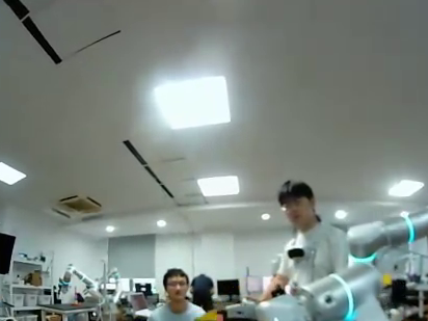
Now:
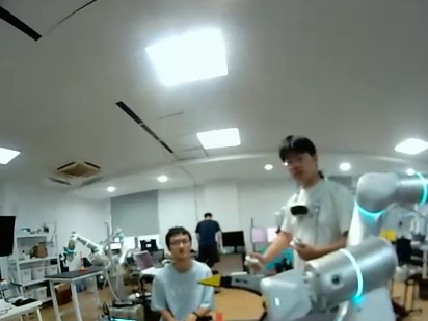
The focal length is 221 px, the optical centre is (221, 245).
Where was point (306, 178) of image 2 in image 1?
[304, 222]
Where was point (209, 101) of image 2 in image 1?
[211, 147]
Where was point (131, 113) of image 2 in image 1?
[136, 154]
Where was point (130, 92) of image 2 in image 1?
[137, 133]
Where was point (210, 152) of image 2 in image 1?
[209, 199]
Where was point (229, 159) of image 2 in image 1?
[227, 207]
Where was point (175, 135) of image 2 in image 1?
[176, 180]
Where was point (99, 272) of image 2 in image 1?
[92, 309]
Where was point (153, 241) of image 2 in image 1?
[148, 285]
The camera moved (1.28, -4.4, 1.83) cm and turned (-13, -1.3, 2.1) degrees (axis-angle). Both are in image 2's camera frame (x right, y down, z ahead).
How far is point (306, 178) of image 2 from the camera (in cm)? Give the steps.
Same point in image 1: (304, 222)
Lens distortion: too large to triangulate
Depth ~ 105.3 cm
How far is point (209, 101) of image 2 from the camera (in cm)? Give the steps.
Same point in image 1: (211, 147)
Lens distortion: too large to triangulate
Depth ~ 207.1 cm
